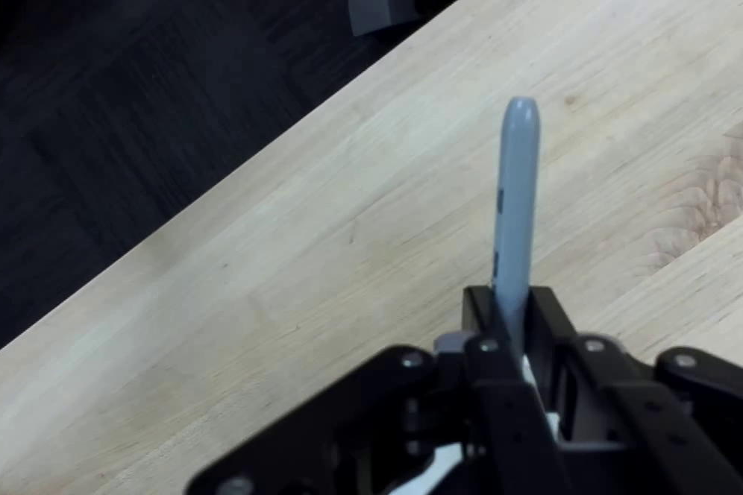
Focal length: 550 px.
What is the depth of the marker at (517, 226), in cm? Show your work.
Physical size ~ 1.1 cm
Opposite edges: (495, 225), (533, 228)
Size in the image = sqrt((533 - 495)**2 + (228 - 225)**2) = 38 px
Distance = focal length * physical size / size in the image = 550 * 1.1 / 38 = 15.9 cm
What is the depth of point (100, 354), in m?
0.346
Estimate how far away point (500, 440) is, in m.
0.088
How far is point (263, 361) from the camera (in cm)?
33.4
